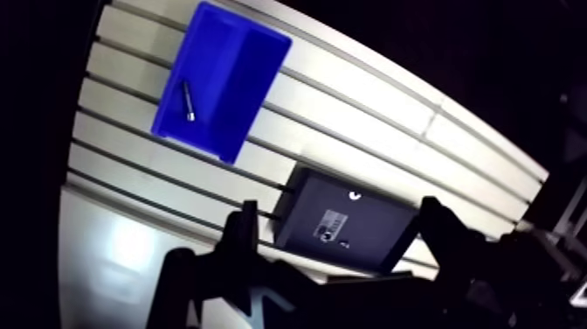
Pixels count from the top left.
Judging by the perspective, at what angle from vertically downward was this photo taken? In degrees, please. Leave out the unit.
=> 24
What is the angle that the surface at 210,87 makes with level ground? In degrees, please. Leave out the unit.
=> 2
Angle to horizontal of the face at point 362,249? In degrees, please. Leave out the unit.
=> 0
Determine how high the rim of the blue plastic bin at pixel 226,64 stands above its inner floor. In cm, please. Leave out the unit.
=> 7.2
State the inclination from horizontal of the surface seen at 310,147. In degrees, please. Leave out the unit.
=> 0
